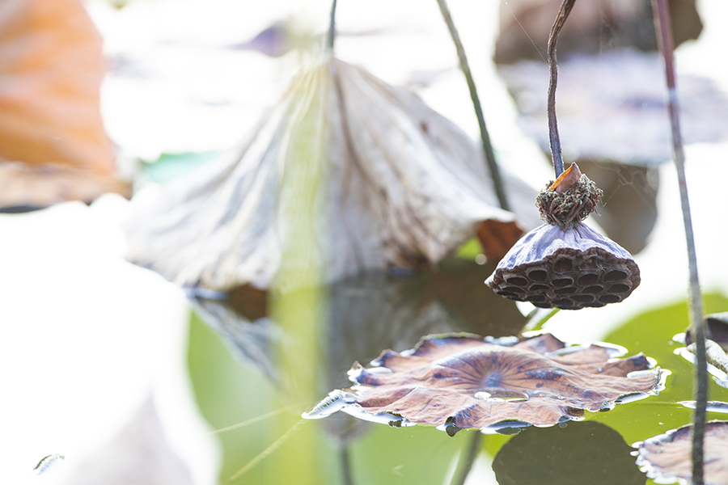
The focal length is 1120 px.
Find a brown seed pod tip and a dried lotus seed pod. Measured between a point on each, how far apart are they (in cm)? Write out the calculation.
Brown seed pod tip: at (568, 199), depth ~ 64.5 cm
Dried lotus seed pod: at (566, 255), depth ~ 63.1 cm
Offset in the image plane ~ 3.2 cm
Depth offset = 64.5 - 63.1 = 1.4 cm
Straight-line distance = sqrt(offset in the image plane**2 + depth offset**2) = sqrt(3.2**2 + 1.4**2) = 3.5 cm
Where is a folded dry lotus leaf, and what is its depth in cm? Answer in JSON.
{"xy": [357, 187], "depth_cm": 108.6}
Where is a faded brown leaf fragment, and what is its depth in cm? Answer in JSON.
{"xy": [494, 382], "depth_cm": 75.2}
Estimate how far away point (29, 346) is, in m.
0.91
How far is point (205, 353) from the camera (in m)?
0.90
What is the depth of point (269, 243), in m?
1.02
